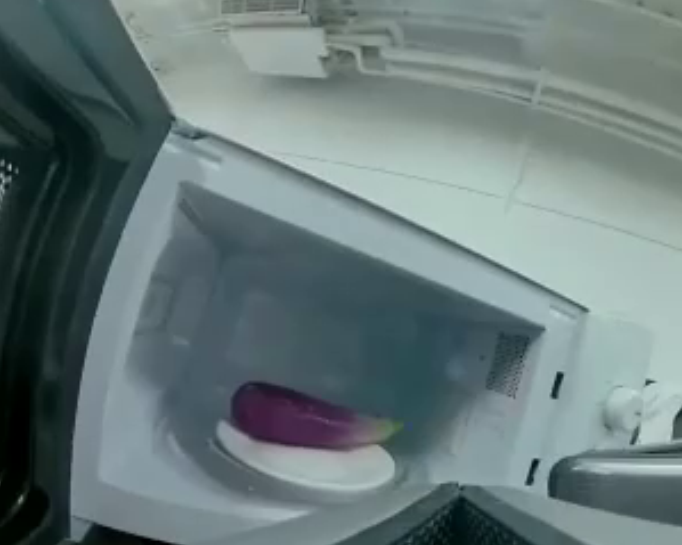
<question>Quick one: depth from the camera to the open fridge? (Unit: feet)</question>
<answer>No open fridge visible</answer>
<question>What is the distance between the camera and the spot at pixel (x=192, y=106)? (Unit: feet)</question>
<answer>12.4</answer>
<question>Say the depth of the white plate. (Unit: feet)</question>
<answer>0.9</answer>
